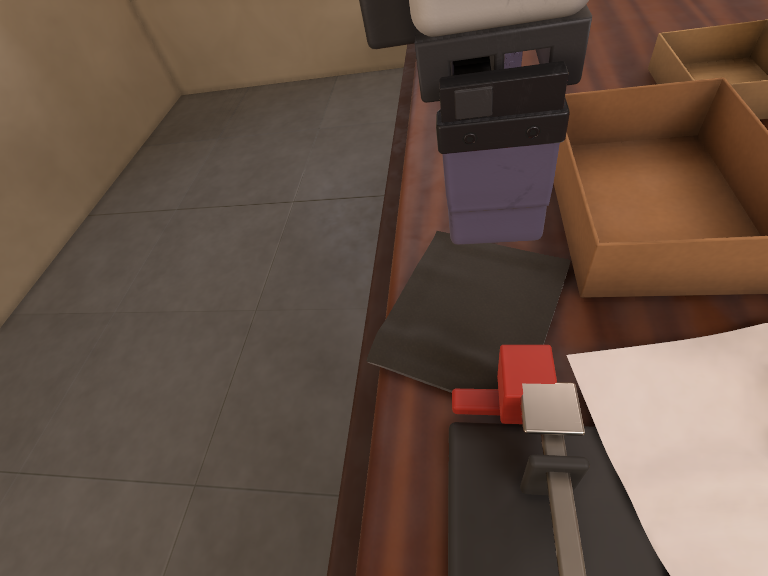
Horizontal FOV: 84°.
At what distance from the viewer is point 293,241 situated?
1.751 meters

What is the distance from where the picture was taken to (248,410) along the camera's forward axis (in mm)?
1300

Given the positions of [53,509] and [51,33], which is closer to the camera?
[53,509]

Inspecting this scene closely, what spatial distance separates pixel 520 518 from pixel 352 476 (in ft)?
0.632

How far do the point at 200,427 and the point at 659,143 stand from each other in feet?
4.354

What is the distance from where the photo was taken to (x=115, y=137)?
2.311 m

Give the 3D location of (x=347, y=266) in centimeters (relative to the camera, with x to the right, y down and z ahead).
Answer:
(-13.9, -8.2, 161.1)

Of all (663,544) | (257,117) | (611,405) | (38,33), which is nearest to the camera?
(663,544)

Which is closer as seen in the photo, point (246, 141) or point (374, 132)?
point (374, 132)

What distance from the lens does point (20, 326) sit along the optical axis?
1.703m

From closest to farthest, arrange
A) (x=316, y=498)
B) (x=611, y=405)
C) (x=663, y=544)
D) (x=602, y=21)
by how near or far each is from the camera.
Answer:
(x=663, y=544), (x=611, y=405), (x=602, y=21), (x=316, y=498)

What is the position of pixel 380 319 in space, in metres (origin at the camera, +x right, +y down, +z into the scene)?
(-0.004, 0.039, 0.519)

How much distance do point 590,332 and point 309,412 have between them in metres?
1.054

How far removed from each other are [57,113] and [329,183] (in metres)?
1.318

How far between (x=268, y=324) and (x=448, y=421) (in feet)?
4.161

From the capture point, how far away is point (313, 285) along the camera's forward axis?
5.180 ft

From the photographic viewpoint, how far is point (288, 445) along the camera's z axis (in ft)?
3.967

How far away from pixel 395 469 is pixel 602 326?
0.199 meters

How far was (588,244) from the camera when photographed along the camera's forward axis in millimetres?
333

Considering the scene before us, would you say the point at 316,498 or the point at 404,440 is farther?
the point at 316,498

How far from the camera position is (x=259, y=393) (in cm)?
133.0

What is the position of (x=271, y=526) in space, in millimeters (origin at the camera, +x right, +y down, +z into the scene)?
(-287, 609, 1083)

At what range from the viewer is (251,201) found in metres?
1.974
